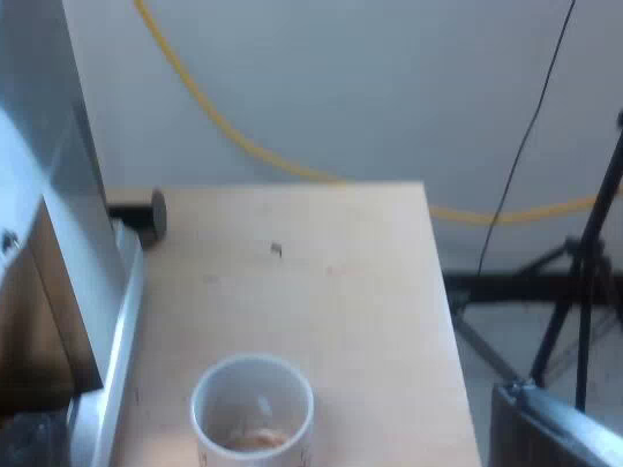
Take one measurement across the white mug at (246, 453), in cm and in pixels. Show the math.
Physical size ≈ 7.6 cm
Edge pixels: (199, 453), (312, 453)
Size in the image = 312 - 199 = 113 px
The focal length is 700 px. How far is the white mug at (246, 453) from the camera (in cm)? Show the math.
Distance from the camera = focal length * physical size / size in the image = 700 * 7.6 / 113 = 47.1 cm
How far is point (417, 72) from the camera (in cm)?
122.2
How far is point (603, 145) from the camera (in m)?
1.318
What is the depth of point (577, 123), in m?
1.286
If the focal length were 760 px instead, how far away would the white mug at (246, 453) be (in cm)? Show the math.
Distance from the camera = focal length * physical size / size in the image = 760 * 7.6 / 113 = 51.1 cm
